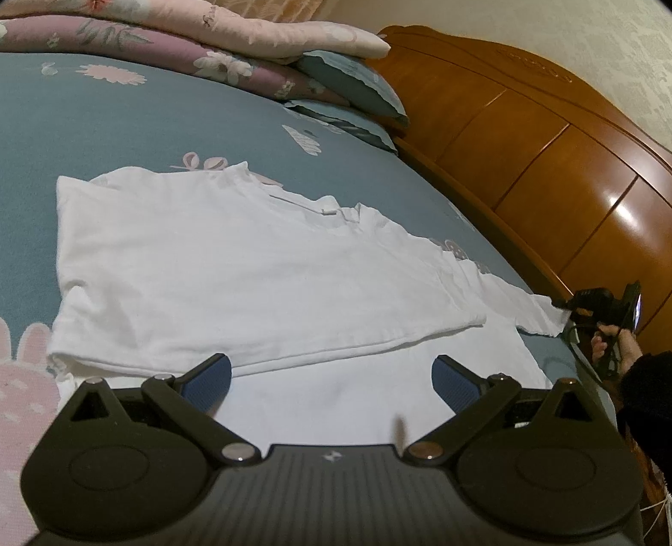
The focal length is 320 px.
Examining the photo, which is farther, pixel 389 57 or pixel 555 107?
pixel 389 57

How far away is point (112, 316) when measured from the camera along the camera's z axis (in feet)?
0.400

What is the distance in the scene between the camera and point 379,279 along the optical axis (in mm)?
277

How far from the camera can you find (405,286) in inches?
11.47

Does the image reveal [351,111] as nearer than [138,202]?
No

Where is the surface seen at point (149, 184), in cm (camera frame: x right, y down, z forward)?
(-14.6, -7.1, 21.4)

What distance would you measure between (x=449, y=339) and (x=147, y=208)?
0.888 ft

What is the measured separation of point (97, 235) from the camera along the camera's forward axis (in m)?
0.148

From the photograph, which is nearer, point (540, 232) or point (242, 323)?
point (242, 323)

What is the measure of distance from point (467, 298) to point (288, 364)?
0.893 ft

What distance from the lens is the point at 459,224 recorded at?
72.8cm

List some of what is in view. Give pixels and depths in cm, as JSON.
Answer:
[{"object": "headboard", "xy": [549, 164], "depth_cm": 68.6}, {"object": "bed", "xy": [121, 122], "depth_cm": 27.2}]

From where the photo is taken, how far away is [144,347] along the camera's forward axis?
12.4 centimetres

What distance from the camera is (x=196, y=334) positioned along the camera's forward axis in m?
0.147

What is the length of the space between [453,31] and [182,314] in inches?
62.30

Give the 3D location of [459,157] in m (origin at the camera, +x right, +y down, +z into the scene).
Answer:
(0.378, -0.354, 0.883)

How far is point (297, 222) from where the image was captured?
0.938 ft

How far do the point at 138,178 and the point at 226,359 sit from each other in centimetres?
17.3
